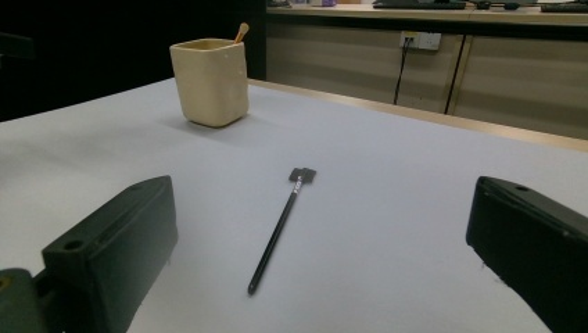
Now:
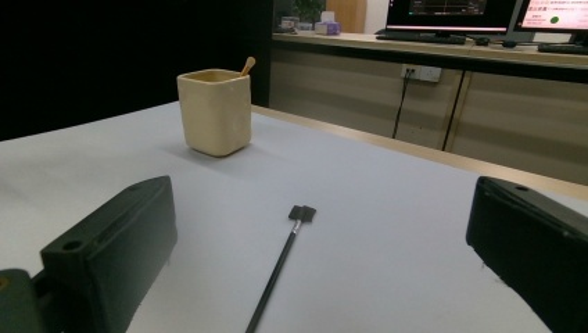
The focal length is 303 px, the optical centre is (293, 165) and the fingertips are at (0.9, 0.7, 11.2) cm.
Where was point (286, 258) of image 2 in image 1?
[287, 217]
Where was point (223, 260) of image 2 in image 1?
[225, 221]
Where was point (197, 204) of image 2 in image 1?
[197, 172]
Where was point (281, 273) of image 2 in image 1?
[282, 232]
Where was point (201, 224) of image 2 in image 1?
[202, 190]
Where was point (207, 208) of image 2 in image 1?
[207, 175]
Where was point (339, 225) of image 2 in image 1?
[339, 184]
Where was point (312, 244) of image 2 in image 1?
[313, 203]
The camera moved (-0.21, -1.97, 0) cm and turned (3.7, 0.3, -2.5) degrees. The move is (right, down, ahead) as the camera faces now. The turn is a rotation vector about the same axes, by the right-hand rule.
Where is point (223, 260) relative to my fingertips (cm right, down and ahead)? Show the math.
Match in image 1: (225, 221)
Lens distortion: small
Without the rotation = (225, 221) rotated by (-3.7, -0.3, 2.5) degrees = (220, 238)
Shift in y = 238 - 260 = -22 px
Pixels from centre = 238 - 165 = 73 px
Depth = (focal length * move down - pixels from centre * move ahead) / shift = (303 * (-1.97) - 73 * 0) / (-22) = (-596.91 - 0) / (-22) = -596.91 / (-22) = 27.1 cm
Right of the camera = (x - centre x) * depth / focal length = (223 - 293) * 27.1 / 303 = -6.3 cm
Down from the camera = (y - centre y) * depth / focal length = (260 - 165) * 27.1 / 303 = 8.5 cm
Offset = (right, down, depth) - fingertips = (-6.3, 8.5, 27.1) - (0.9, 0.7, 11.2) = (-7.2, 7.8, 15.9) cm
If I closed now, would that point be between the fingertips? no
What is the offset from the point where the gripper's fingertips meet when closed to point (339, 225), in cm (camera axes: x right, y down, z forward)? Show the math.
Match in image 1: (339, 184)
Lens distortion: small
Without the rotation = (339, 184) rotated by (-3.7, -0.3, 2.5) degrees = (336, 206)
Shift in y = 206 - 225 = -19 px
Pixels from centre = 206 - 165 = 41 px
Depth = (focal length * move down - pixels from centre * move ahead) / shift = (303 * (-1.97) - 41 * 0) / (-19) = (-596.91 - 0) / (-19) = -596.91 / (-19) = 31.4 cm
Right of the camera = (x - centre x) * depth / focal length = (339 - 293) * 31.4 / 303 = 4.8 cm
Down from the camera = (y - centre y) * depth / focal length = (225 - 165) * 31.4 / 303 = 6.2 cm
Offset = (right, down, depth) - fingertips = (4.8, 6.2, 31.4) - (0.9, 0.7, 11.2) = (3.9, 5.5, 20.2) cm
If I closed now, would that point be between the fingertips? no
